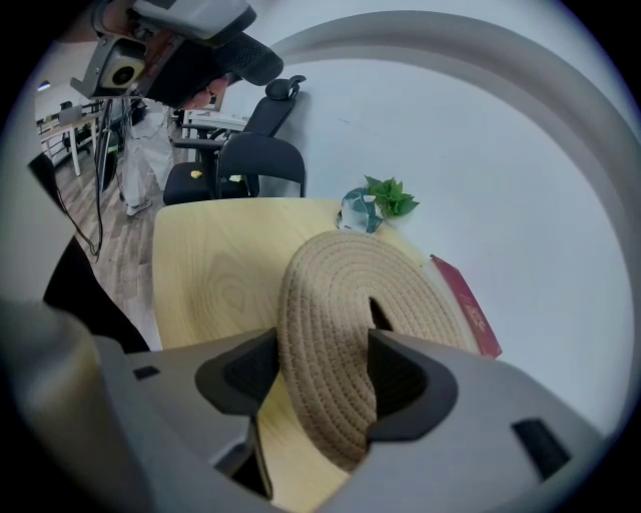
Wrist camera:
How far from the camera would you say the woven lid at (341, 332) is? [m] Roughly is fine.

approx. 0.10m

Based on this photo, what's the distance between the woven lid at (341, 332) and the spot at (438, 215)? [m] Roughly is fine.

approx. 0.51m

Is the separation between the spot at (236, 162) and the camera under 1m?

yes

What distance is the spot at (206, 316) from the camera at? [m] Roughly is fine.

approx. 0.12m

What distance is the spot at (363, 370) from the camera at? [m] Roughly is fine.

approx. 0.09m

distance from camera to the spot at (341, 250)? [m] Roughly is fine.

approx. 0.13m

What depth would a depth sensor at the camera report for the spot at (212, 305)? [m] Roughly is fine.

approx. 0.13m

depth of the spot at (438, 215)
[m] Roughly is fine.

approx. 0.41m

